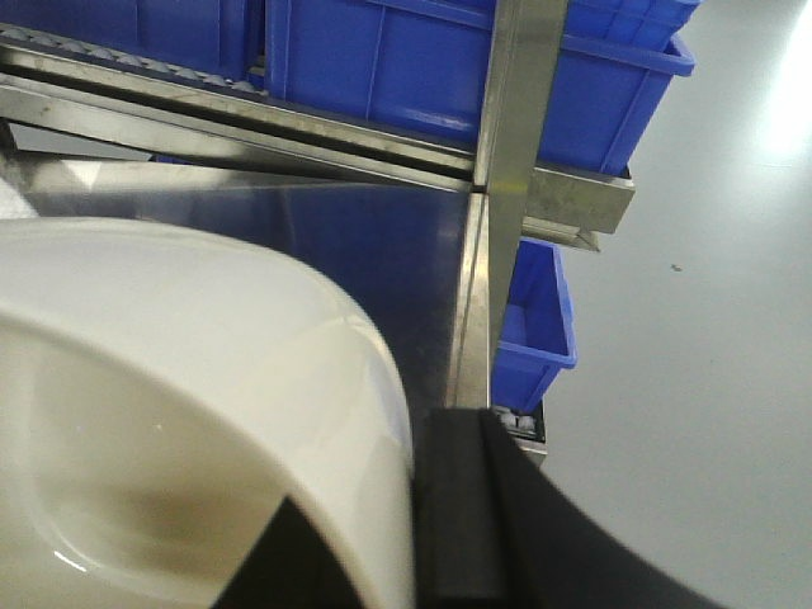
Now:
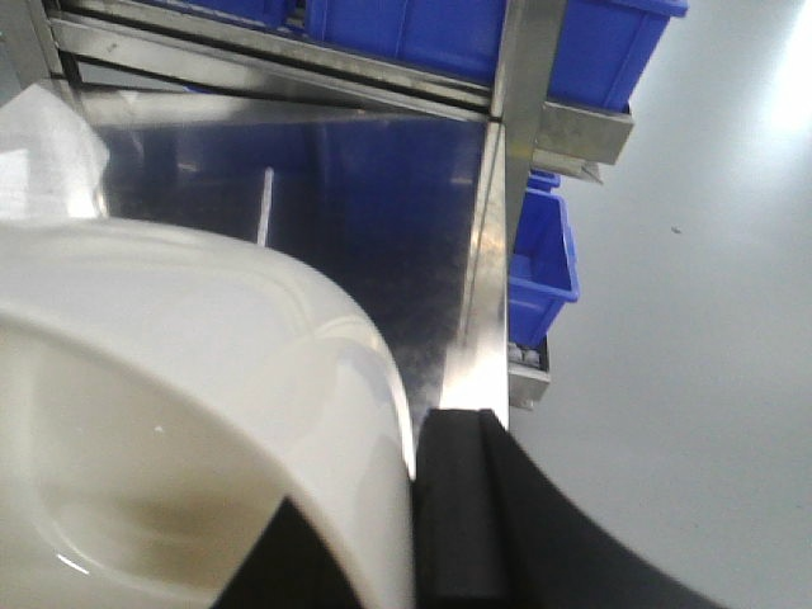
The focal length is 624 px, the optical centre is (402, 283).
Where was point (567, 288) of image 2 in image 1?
[564, 352]
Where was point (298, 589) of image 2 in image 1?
on the gripper
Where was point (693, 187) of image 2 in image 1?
[692, 221]
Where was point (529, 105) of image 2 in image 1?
[517, 172]
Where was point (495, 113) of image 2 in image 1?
[478, 181]
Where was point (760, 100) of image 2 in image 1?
[758, 128]
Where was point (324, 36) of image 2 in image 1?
[285, 95]
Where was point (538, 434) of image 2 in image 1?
hidden
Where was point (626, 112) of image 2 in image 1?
[625, 177]
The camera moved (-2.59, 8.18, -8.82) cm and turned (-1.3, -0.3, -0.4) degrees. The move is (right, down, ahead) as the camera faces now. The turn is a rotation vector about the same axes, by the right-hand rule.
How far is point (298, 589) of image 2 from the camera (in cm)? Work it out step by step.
Match in image 1: it moves with the camera, so can't triangulate
Depth ≈ 7.0 cm
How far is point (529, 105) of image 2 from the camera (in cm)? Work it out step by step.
Match in image 1: (517, 172)
Lens distortion: small
Without the rotation = (517, 172) rotated by (1.3, 0.3, 0.4) degrees = (522, 158)
Disparity in y = 158 - 105 = 53 px
Pixels from centre = 158 - 283 = -125 px
Depth = (focal length × move down - pixels from centre × move ahead) / disparity = (624 × 8.18 - (-125) × (-8.82)) / 53 = (5104.32 - 1102.5) / 53 = 4001.82 / 53 = 75.5 cm
